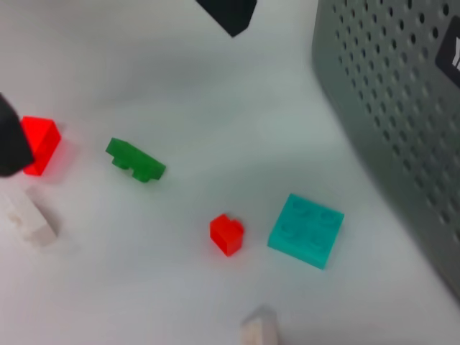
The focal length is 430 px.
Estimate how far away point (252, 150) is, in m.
0.27
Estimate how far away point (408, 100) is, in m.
0.20
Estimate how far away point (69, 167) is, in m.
0.26
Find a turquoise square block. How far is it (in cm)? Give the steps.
Pixel: (305, 230)
Opposite edges: (277, 219), (334, 242)
Size in the image = sqrt((334 - 277)^2 + (242 - 219)^2) = 61 px
Actual size: about 3.1 cm
Distance from the camera = focal length * actual size / size in the image = 430 * 3.1 / 61 = 21.9 cm
